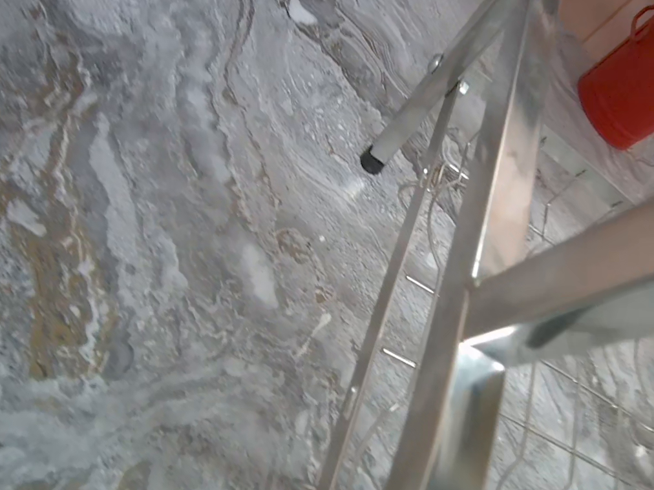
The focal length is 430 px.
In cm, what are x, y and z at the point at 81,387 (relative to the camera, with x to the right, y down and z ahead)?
(-9.4, 5.3, 18.3)

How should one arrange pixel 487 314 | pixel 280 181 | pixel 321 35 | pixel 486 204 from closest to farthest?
pixel 487 314, pixel 486 204, pixel 280 181, pixel 321 35

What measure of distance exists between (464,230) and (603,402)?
29.0 centimetres

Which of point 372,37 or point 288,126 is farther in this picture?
point 372,37

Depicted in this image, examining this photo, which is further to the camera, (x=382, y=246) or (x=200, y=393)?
(x=382, y=246)

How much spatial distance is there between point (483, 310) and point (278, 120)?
0.218m

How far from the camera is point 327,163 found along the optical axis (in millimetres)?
270

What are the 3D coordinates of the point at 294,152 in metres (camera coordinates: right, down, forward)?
(-0.017, -0.050, 0.264)

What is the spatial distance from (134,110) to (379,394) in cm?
18.3

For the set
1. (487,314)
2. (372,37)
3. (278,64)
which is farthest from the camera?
(372,37)

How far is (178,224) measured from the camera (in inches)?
8.73

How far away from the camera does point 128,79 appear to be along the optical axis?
24.0 centimetres

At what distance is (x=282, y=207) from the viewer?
0.812 feet

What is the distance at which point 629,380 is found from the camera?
12.26 inches

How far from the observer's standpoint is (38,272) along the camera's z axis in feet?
0.632

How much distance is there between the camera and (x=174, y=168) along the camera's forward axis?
0.232m

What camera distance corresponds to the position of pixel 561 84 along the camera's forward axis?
1.392ft

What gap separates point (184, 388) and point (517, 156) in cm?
16.3

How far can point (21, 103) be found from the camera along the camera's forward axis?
216 mm

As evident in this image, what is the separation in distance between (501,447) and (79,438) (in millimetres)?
215

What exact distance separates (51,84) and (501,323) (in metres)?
0.233

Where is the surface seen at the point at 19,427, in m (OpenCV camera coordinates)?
(-0.110, 0.063, 0.172)

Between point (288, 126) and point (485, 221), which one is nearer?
point (485, 221)
